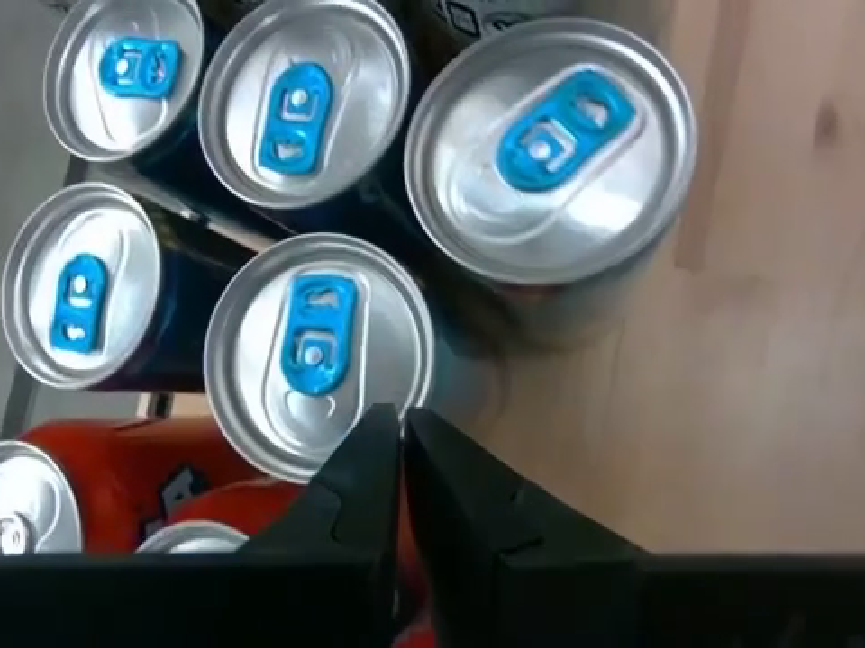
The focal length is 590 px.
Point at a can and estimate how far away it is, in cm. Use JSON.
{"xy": [550, 159], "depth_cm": 10.6}
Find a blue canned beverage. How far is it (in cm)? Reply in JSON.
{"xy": [305, 92], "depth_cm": 12.6}
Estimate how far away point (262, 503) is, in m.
0.148
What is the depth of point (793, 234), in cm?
24.4
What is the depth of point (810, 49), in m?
0.249
